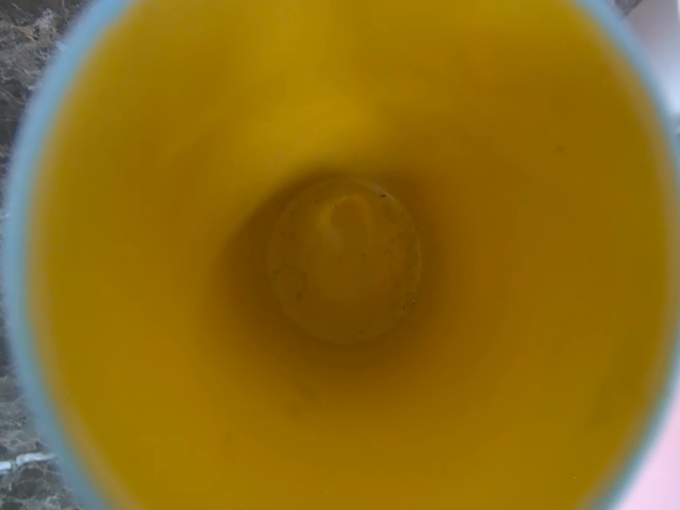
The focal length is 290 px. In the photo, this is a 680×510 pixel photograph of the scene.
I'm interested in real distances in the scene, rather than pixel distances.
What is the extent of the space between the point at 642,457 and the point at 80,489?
0.231 feet

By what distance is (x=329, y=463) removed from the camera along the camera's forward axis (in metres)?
0.057

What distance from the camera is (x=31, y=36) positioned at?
0.768ft

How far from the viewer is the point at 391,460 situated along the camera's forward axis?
2.24 inches

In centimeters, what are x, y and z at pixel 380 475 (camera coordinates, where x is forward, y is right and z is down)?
(5.4, 0.8, 3.9)

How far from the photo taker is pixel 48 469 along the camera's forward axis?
0.202m

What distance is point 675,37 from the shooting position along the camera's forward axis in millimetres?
147

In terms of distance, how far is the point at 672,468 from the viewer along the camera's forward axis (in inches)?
7.82

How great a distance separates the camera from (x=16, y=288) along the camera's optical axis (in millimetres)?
35

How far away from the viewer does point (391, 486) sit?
2.03 inches

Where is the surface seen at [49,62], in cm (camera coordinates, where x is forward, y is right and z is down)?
(23.3, -22.3, -13.9)

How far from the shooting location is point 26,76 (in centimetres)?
23.1

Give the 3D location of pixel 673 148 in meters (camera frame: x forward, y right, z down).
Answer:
(0.036, 0.045, -0.013)
